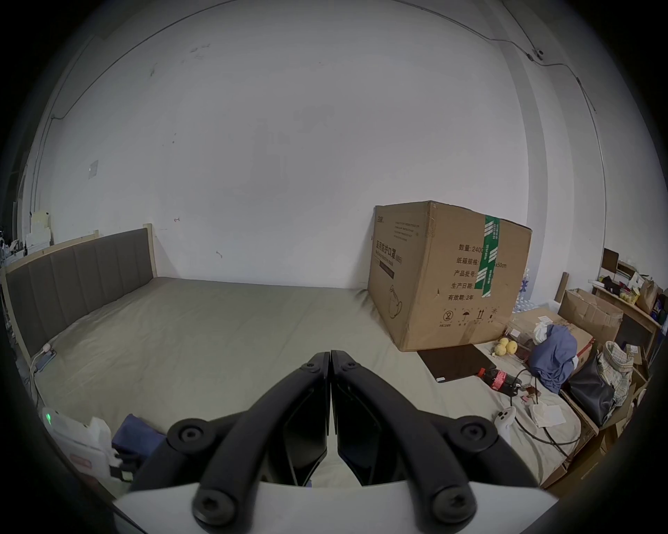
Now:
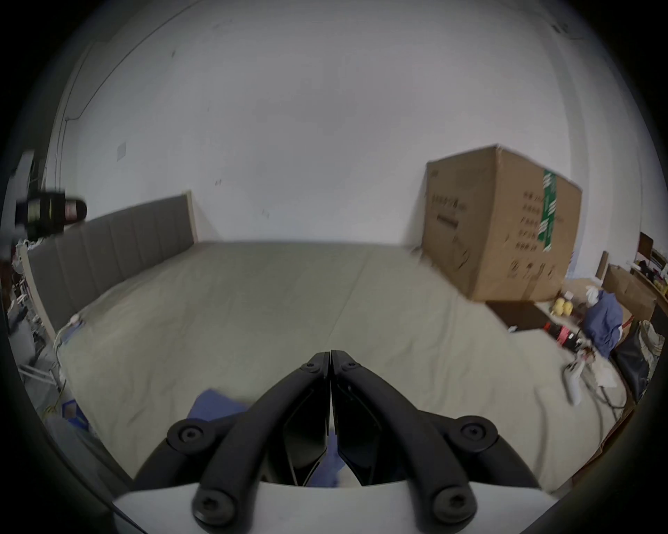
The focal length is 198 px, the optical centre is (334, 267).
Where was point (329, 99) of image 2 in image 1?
[284, 142]
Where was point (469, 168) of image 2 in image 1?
[406, 221]
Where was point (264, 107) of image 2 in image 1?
[223, 147]
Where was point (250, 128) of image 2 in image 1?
[209, 167]
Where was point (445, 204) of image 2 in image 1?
[385, 253]
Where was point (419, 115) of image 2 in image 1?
[370, 159]
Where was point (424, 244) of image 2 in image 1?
[370, 287]
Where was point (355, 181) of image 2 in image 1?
[303, 227]
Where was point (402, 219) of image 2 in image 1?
[348, 262]
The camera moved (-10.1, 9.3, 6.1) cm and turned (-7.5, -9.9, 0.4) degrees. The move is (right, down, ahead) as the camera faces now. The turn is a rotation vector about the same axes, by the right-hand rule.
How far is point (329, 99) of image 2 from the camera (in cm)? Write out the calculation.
In image 1: (284, 142)
Lens distortion: too large to triangulate
Depth by eye ≈ 82.4 cm
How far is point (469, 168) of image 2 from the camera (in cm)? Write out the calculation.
In image 1: (406, 221)
Lens distortion: too large to triangulate
Depth by eye ≈ 52.4 cm
